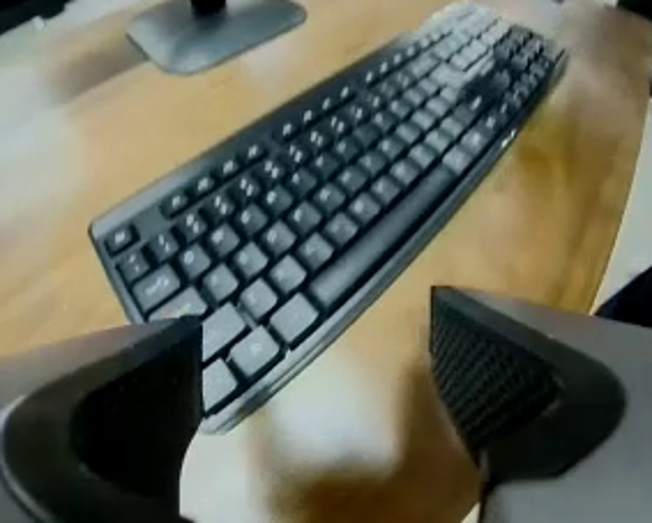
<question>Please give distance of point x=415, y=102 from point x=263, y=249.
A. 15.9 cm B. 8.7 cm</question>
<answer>A.</answer>
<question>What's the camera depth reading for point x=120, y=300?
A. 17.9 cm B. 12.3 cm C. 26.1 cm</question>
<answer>A.</answer>
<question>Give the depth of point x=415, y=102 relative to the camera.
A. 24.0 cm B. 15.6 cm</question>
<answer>A.</answer>
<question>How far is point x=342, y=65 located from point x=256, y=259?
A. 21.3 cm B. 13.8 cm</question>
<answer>A.</answer>
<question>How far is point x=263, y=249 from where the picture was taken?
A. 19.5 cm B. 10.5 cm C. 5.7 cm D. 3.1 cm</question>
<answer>A.</answer>
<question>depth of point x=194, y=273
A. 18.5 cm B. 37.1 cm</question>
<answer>A.</answer>
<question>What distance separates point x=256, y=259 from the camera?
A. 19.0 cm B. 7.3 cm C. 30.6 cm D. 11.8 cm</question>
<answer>A.</answer>
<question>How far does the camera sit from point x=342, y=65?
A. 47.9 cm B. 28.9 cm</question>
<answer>B.</answer>
